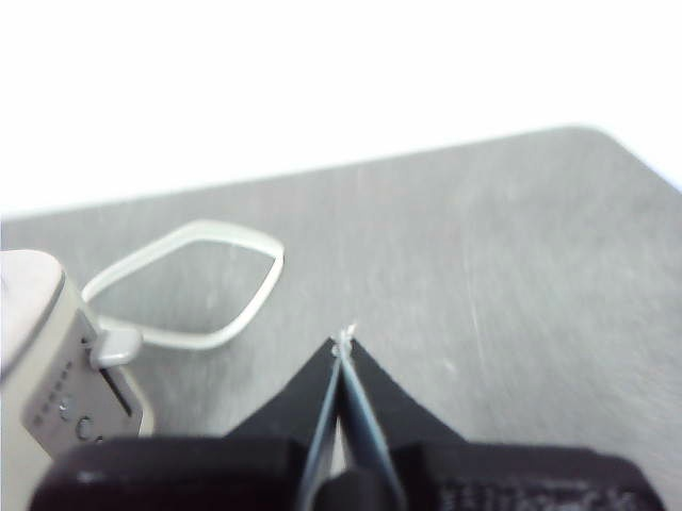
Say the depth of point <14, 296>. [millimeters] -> Along the camera's viewing axis, point <14, 296> is 271 millimeters out.
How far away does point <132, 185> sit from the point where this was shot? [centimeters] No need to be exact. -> Point <132, 185> is at a depth of 74 centimeters.
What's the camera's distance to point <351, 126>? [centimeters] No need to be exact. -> Relative to the camera, point <351, 126> sits at a depth of 70 centimeters.
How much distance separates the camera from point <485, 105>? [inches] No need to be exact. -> Along the camera's viewing axis, point <485, 105> is 27 inches out.
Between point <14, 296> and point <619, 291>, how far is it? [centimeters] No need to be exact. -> The actual distance between point <619, 291> and point <14, 296> is close to 48 centimeters.
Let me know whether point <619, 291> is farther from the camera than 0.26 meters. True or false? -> True.
